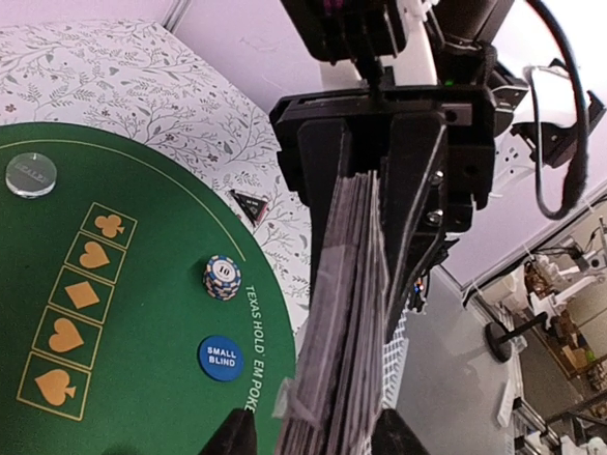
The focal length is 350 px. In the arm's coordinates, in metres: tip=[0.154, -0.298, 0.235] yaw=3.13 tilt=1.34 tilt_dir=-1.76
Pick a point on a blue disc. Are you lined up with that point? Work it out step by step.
Blue disc: at (220, 354)
Spot straight below the gripper: (314, 423)
Offset right in the picture ≈ 0.051 m (as if seen from straight overhead; perspective puts the point's pixel left of the landing spot)
Offset up in the picture ≈ 0.137 m
Picture right, in the arm's axes = (cos(yaw), sin(yaw)) = (cos(3.13), sin(3.13)) = (-1.000, 0.012)
Picture up, in the arm's axes = (-sin(yaw), cos(yaw)) = (-0.012, -1.000)
Move = offset right · picture right + offset up · picture up = 0.051 · (-1.000, 0.012) + 0.137 · (-0.012, -1.000) = (-0.053, -0.136) m
Goal = tip + move = (0.154, -0.298) + (-0.053, -0.136) = (0.101, -0.434) m
Length of the move = √((-0.053)² + (-0.136)²) = 0.146 m
Lined up (within 0.02 m)? 0.146 ≥ 0.02, so no
